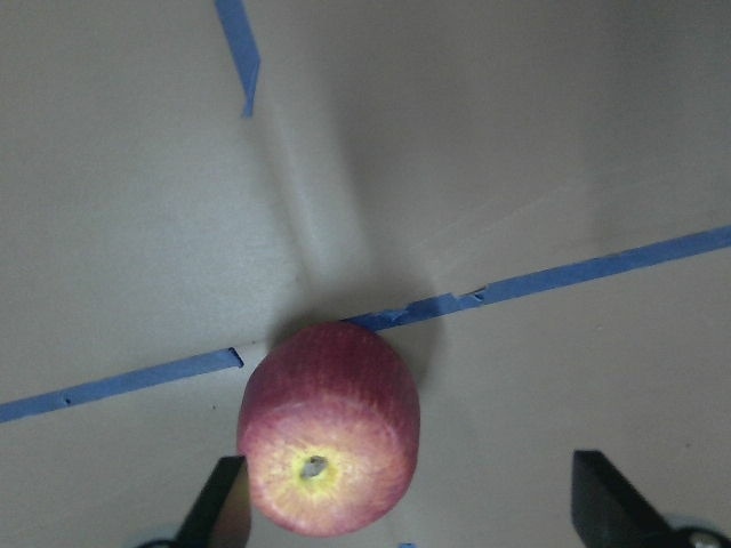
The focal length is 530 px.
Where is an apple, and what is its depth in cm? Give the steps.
Location: (328, 419)
Edge pixels: (239, 429), (418, 429)
Span in the image = 418 - 239 = 179 px
Physical span ≈ 6.6 cm
Depth = focal length · physical span / span in the image = 530 · 6.6 / 179 = 19.5 cm
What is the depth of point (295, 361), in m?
0.201
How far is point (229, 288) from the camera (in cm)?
23.2
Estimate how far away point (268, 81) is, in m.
0.199
